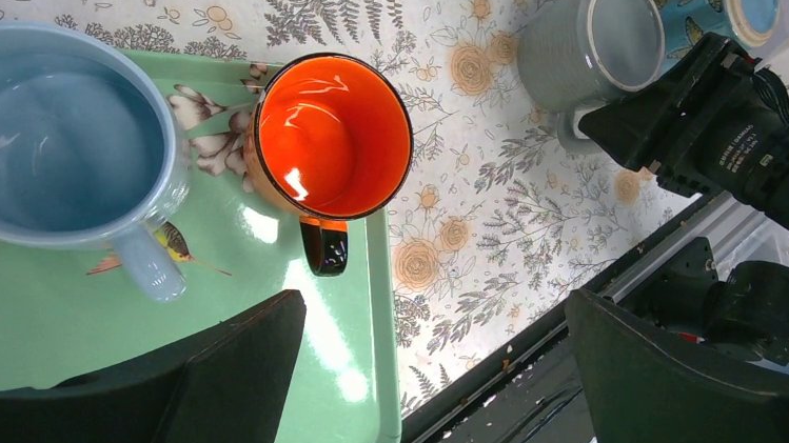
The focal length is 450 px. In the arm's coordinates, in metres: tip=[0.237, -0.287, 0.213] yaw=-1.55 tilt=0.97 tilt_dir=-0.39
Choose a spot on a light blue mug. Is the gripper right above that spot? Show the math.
Light blue mug: pixel (90, 160)
Going straight down, the gripper lands at: (330, 266)
Error right in the image: about -0.120 m
Error up in the image: about 0.061 m
Image right, in the arm's axes = (cos(yaw), sin(yaw)) = (cos(-1.55), sin(-1.55)) = (0.021, -1.000)
Image up, in the arm's axes = (-sin(yaw), cos(yaw)) = (1.000, 0.021)
Move = error right * image right + error up * image up = -0.120 * (0.021, -1.000) + 0.061 * (1.000, 0.021) = (0.058, 0.121) m
Goal = tip + move = (0.237, -0.287) + (0.058, 0.121) = (0.295, -0.166) m
Distance to move = sqrt(0.058^2 + 0.121^2) = 0.134 m
Lined up (within 0.02 m)? 0.134 >= 0.02, so no
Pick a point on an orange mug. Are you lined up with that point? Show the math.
Orange mug: pixel (329, 144)
Going straight down, the gripper lands at: (330, 266)
Error right in the image: about 0.018 m
Error up in the image: about 0.082 m
Image right, in the arm's axes = (cos(yaw), sin(yaw)) = (cos(-1.55), sin(-1.55)) = (0.021, -1.000)
Image up, in the arm's axes = (-sin(yaw), cos(yaw)) = (1.000, 0.021)
Move = error right * image right + error up * image up = 0.018 * (0.021, -1.000) + 0.082 * (1.000, 0.021) = (0.082, -0.016) m
Goal = tip + move = (0.237, -0.287) + (0.082, -0.016) = (0.319, -0.303) m
Distance to move = sqrt(0.082^2 + (-0.016)^2) = 0.084 m
Lined up (within 0.02 m)? 0.084 >= 0.02, so no
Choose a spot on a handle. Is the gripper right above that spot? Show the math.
Handle: pixel (152, 268)
Going straight down, the gripper lands at: (330, 266)
Error right in the image: about -0.086 m
Error up in the image: about 0.003 m
Image right, in the arm's axes = (cos(yaw), sin(yaw)) = (cos(-1.55), sin(-1.55)) = (0.021, -1.000)
Image up, in the arm's axes = (-sin(yaw), cos(yaw)) = (1.000, 0.021)
Move = error right * image right + error up * image up = -0.086 * (0.021, -1.000) + 0.003 * (1.000, 0.021) = (0.001, 0.086) m
Goal = tip + move = (0.237, -0.287) + (0.001, 0.086) = (0.238, -0.201) m
Distance to move = sqrt(0.001^2 + 0.086^2) = 0.086 m
Lined up (within 0.02 m)? 0.086 >= 0.02, so no
